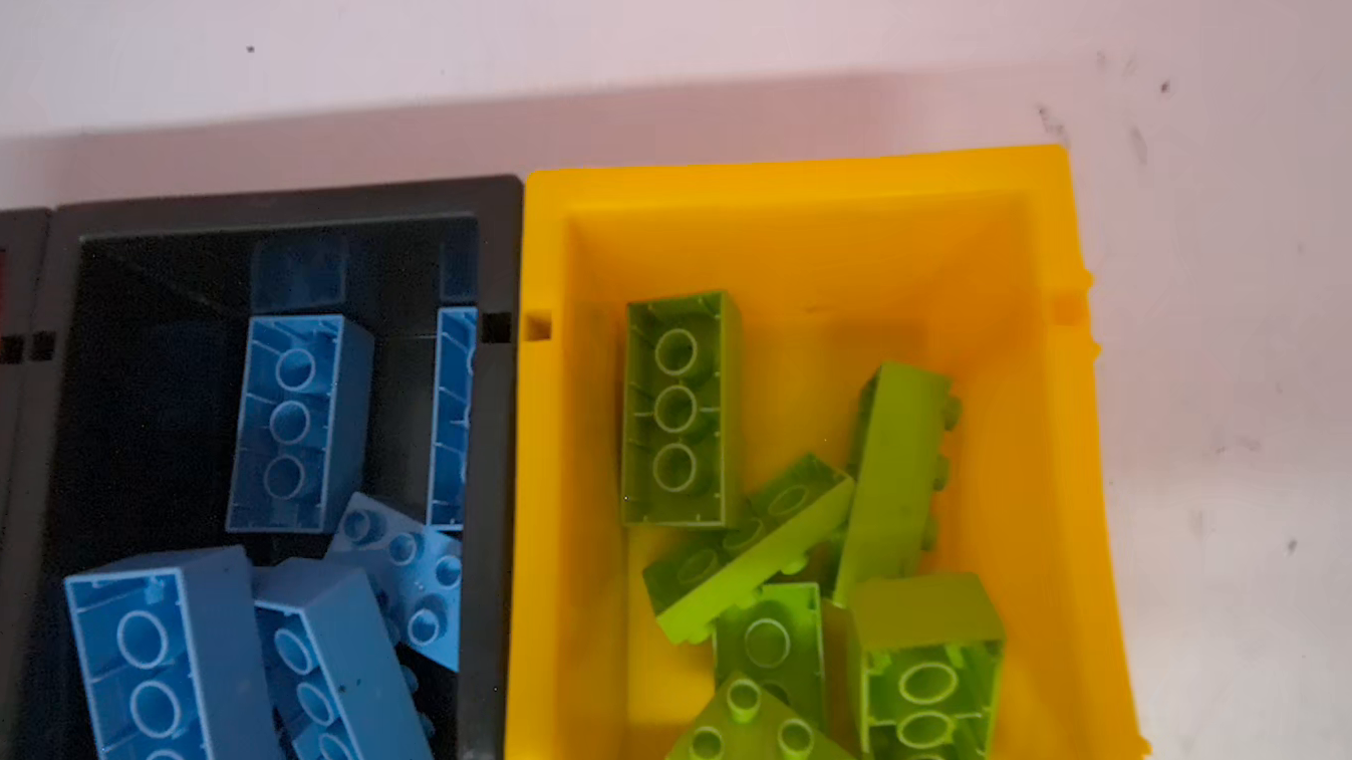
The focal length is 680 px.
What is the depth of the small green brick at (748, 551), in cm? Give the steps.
Physical size ≈ 6.2 cm
Edge pixels: (657, 617), (850, 479)
Size in pixels = √((850 - 657)² + (617 - 479)²) = 237 px
Distance = focal length × physical size / size in pixels = 680 × 6.2 / 237 = 17.8 cm
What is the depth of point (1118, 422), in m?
0.21
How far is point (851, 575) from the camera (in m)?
0.18
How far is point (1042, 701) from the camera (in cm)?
14.4
